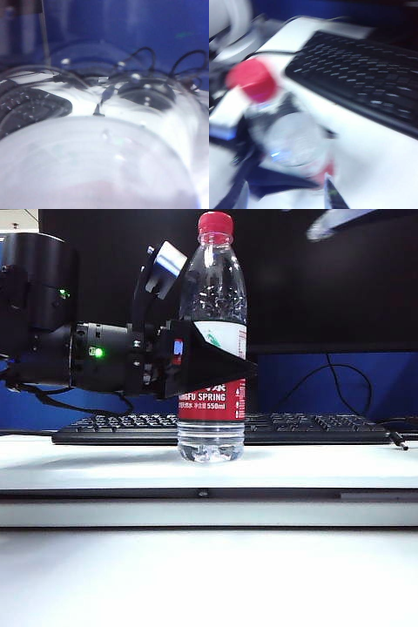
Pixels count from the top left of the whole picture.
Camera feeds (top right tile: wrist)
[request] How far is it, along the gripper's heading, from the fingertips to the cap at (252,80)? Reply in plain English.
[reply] Depth-wise, along the approach, the cap at (252,80) lies in front of the fingers by 5.7cm.
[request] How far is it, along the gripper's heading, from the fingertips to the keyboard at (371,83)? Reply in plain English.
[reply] Depth-wise, along the approach, the keyboard at (371,83) lies in front of the fingers by 26.4cm.
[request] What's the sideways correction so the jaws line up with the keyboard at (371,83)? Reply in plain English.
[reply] The lateral shift required before the jaws line up with the keyboard at (371,83) is 12.4cm to the right.
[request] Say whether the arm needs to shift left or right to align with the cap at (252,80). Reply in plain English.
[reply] Compared with the jaws, the cap at (252,80) is off to the left.
